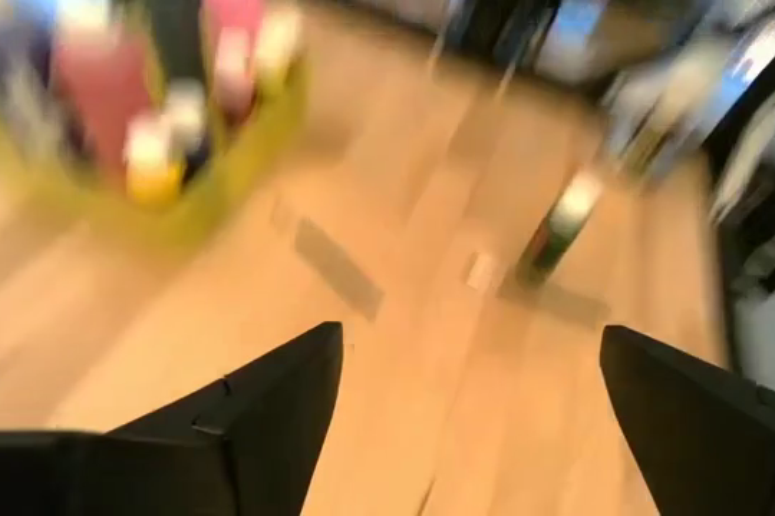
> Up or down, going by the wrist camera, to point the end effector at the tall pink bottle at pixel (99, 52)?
Up
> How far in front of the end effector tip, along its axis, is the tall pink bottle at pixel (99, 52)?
Approximately 22.0 cm
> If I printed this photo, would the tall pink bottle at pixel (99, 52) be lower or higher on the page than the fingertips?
Higher
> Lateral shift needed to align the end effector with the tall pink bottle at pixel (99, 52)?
21.8 cm left
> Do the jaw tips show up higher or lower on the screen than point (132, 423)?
Higher
